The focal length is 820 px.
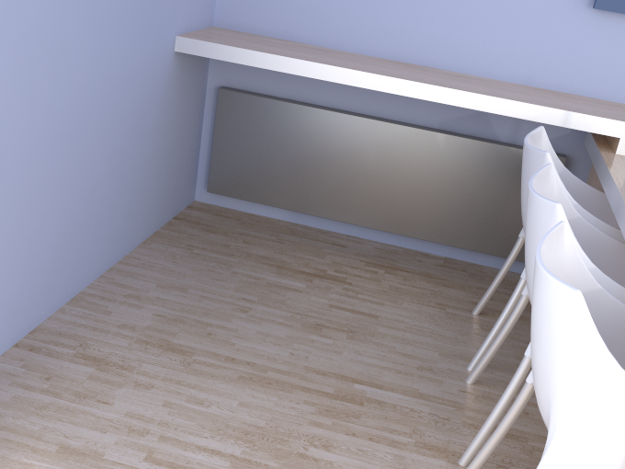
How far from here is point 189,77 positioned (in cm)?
356

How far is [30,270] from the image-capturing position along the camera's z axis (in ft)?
8.27

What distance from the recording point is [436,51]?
11.6 ft

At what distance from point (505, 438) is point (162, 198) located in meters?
1.82

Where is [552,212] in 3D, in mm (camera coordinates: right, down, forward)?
(606, -54, 2064)

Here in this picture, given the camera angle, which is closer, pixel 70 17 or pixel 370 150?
pixel 70 17

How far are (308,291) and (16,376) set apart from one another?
4.04 ft

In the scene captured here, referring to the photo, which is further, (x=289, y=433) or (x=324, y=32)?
(x=324, y=32)

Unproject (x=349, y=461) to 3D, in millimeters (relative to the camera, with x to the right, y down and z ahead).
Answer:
(102, 624, 2228)

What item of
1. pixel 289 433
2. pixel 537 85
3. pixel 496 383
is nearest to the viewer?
pixel 289 433

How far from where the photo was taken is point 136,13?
2.88 metres

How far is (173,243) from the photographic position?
3.47 m

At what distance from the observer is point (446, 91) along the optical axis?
3.14 metres

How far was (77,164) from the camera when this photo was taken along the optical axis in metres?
2.68

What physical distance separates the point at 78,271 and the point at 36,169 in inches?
21.6

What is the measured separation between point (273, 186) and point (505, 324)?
1.53 meters

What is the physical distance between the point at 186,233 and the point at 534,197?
72.3 inches

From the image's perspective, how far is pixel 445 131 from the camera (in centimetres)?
361

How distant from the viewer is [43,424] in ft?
7.11

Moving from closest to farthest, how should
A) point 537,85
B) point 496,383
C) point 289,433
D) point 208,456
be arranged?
point 208,456
point 289,433
point 496,383
point 537,85

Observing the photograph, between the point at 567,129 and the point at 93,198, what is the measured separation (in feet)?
6.59

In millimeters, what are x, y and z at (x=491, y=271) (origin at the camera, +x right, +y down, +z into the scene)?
(818, 171, 3740)

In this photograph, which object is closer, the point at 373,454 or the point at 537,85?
the point at 373,454
